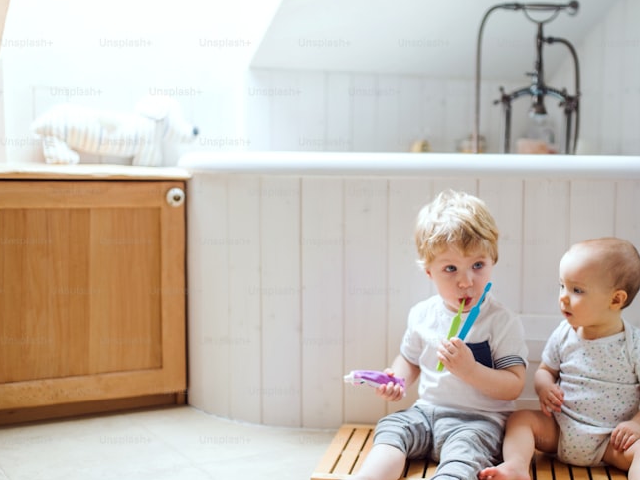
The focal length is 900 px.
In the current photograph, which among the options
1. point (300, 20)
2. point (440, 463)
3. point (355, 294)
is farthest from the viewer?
point (300, 20)

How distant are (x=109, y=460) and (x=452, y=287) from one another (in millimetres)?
806

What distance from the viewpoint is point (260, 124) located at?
2945mm

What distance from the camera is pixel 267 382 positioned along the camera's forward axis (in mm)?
2132

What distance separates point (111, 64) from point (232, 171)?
2.97ft

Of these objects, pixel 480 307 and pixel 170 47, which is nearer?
pixel 480 307

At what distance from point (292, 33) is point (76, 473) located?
154cm

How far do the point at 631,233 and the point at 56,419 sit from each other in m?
1.44

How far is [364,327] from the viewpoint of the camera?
2062 mm

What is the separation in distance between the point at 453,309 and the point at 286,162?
51 cm

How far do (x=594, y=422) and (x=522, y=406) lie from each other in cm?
24

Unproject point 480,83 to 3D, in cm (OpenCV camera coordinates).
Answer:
(58, -56, 320)

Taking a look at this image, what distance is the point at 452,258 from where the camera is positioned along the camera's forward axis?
1775 millimetres

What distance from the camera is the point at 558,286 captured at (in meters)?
1.99

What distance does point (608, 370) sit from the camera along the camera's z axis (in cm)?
177

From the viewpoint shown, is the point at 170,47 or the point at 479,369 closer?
the point at 479,369

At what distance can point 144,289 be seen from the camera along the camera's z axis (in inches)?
89.6

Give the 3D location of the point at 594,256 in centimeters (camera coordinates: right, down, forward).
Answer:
(55, 3, 175)

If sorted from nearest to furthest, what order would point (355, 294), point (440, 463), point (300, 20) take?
point (440, 463) < point (355, 294) < point (300, 20)

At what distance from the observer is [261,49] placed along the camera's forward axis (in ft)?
9.36

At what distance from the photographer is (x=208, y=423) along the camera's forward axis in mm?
2178

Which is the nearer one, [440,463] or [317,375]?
[440,463]

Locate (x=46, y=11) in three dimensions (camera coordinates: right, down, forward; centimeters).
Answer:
(-81, -68, 272)
